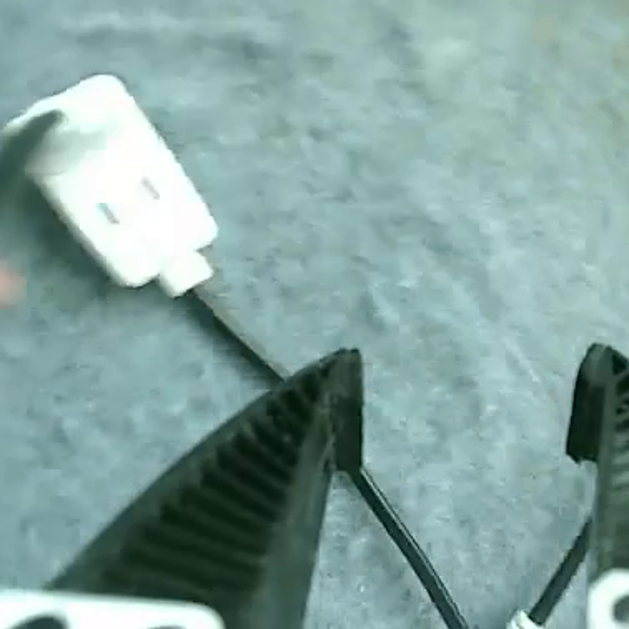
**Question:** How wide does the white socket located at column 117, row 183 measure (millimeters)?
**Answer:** 31

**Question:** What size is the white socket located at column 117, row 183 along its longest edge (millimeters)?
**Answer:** 59

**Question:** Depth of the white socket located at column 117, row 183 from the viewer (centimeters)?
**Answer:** 18.7

